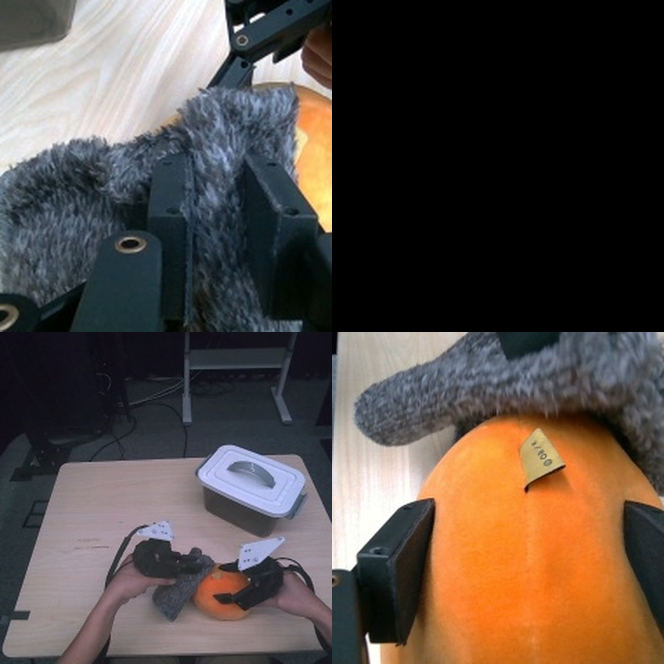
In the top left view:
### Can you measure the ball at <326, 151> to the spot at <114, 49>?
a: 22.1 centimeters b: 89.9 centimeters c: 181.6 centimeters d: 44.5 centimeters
a

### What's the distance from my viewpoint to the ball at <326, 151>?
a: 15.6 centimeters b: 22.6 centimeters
a

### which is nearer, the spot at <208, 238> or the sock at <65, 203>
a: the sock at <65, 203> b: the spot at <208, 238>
b

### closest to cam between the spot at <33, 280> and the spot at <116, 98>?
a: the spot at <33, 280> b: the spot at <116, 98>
a

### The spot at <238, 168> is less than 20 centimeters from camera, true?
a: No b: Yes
b

